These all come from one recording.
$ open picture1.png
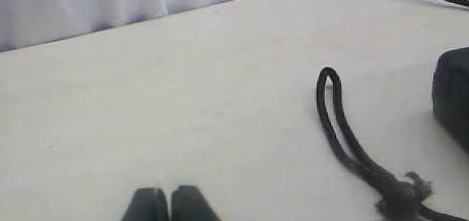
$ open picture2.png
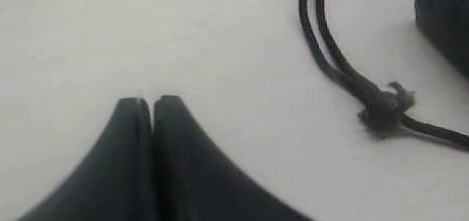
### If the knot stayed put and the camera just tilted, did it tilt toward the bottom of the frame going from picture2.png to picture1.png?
no

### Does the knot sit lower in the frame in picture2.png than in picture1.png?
no

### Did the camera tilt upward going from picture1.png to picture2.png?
no

